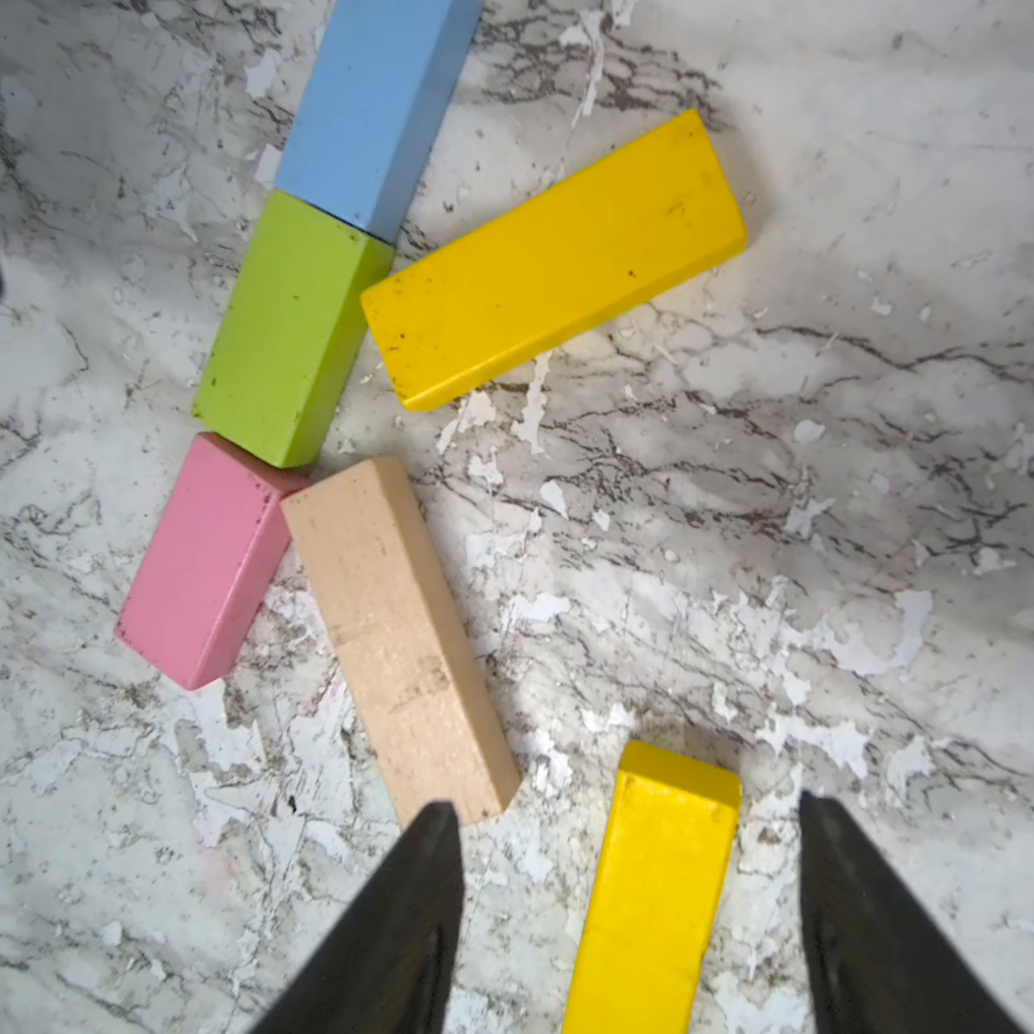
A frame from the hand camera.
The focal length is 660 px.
> Along whichever side is longest, how long is the tan block at (355, 518), in m? Number only.
0.089
> Can I get the width of the tan block at (355, 518), in m? Number only.
0.032
> Looking at this photo, what's the depth of the tan block at (355, 518), in m? Number only.
0.169
